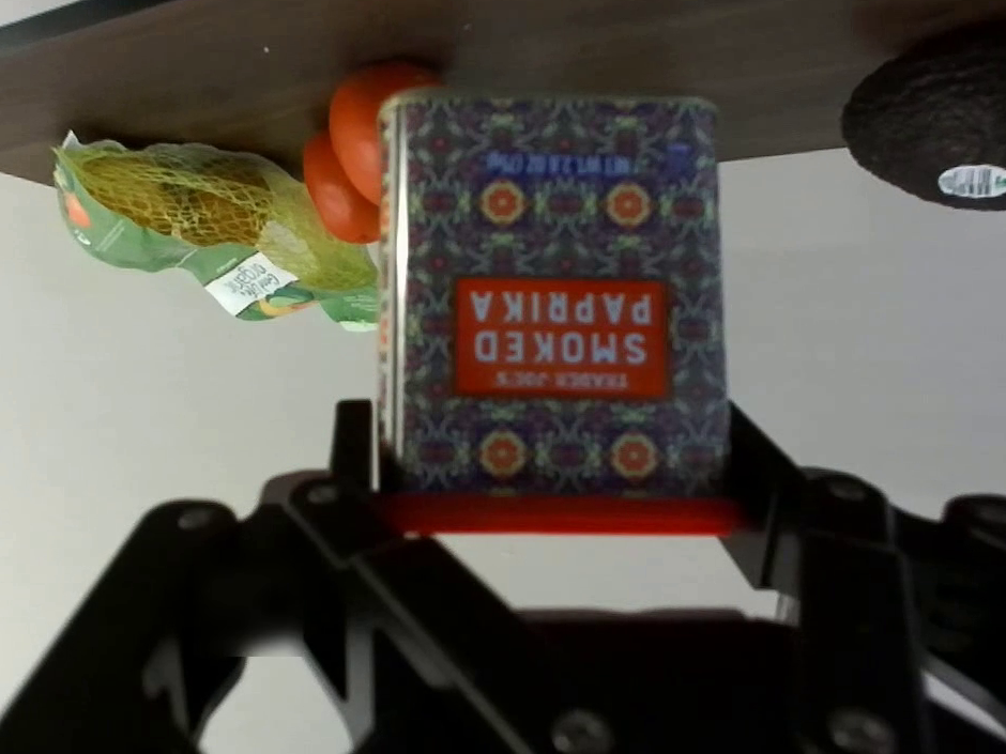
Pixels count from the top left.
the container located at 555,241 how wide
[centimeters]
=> 6.1
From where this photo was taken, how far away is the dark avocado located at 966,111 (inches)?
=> 11.2
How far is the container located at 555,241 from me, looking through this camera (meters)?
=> 0.139
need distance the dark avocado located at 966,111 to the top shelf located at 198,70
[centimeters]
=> 29.7
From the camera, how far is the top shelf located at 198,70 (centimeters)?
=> 33.6
